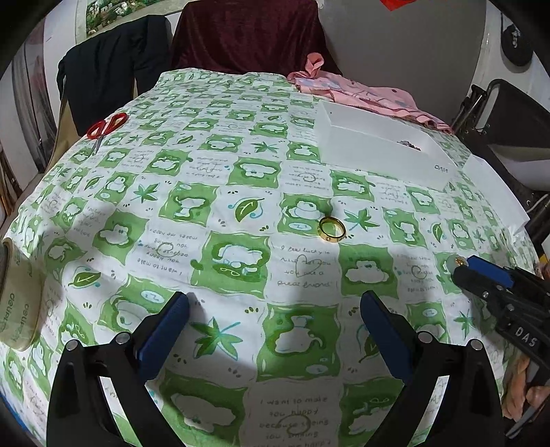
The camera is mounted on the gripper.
Which is nearer to us in this shot, the spot at pixel (227, 387) or the spot at (453, 263)? The spot at pixel (227, 387).
Are the camera and the spot at pixel (272, 197) separated by more than 8 cm? Yep.
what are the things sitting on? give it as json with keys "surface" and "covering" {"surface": "table", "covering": "green and white patterned tablecloth"}
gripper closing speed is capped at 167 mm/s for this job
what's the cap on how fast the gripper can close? 167 mm/s
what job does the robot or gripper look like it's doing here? probably picking up a small ring
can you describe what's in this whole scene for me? a table with a green and white patterned cover has a small gold-coloured ring near the middle, red-handled scissors off to the left and a white open box towards the back. dark and pink cloths are around the far side, and black gripper fingers reach in from the bottom. part of a hand and a black device show at the right edge.
